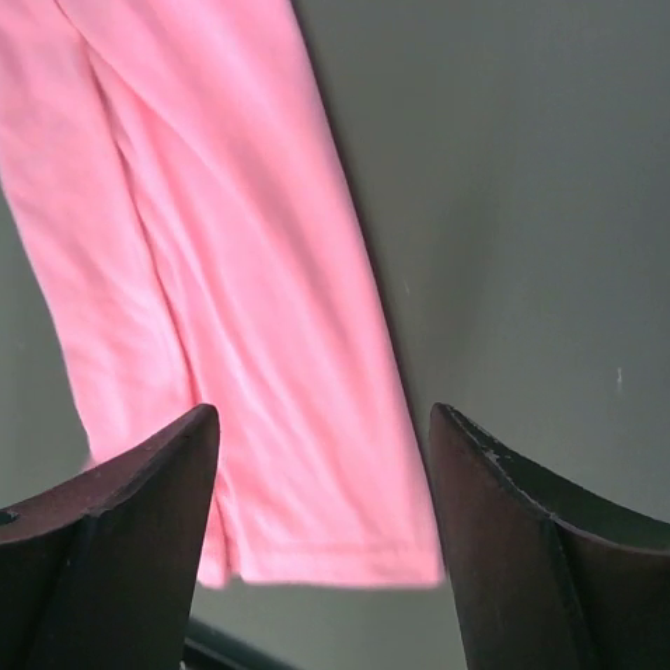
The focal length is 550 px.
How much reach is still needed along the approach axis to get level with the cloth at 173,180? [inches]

Estimated 7.1 in.

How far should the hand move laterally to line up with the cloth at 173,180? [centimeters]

8.6 cm left to line up with the cloth at 173,180.

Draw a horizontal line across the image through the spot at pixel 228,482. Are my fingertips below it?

No.

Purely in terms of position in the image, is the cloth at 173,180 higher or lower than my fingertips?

In the image, the cloth at 173,180 appears higher than the fingertips.

